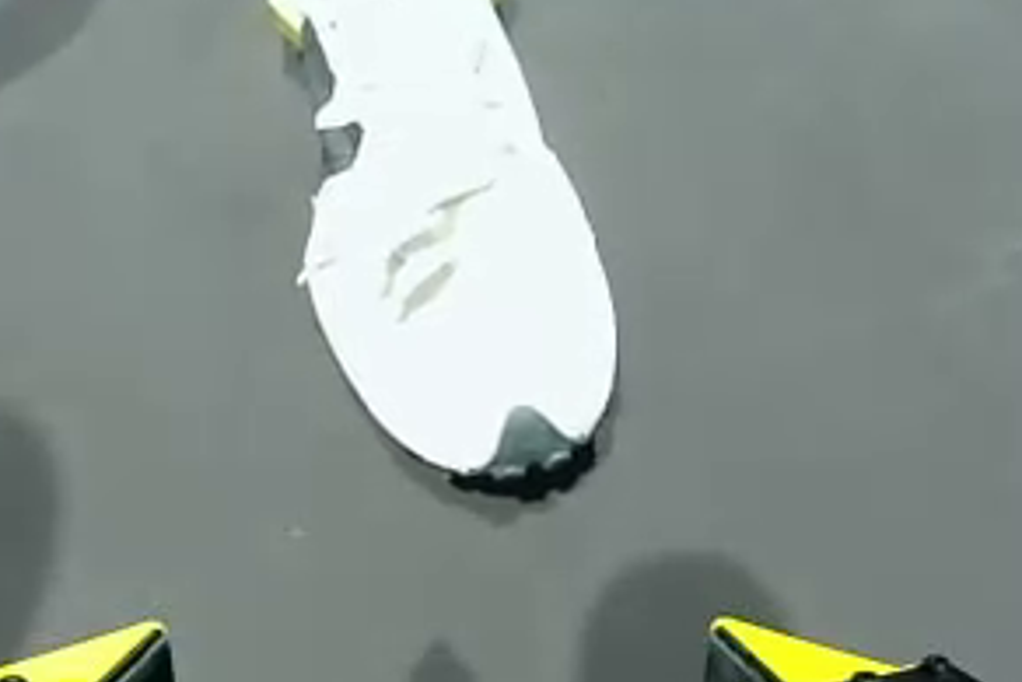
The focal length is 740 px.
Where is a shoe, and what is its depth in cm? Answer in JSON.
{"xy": [460, 292], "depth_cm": 23.8}
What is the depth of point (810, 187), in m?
0.30
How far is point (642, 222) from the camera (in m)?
0.31
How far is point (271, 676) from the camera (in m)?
0.25
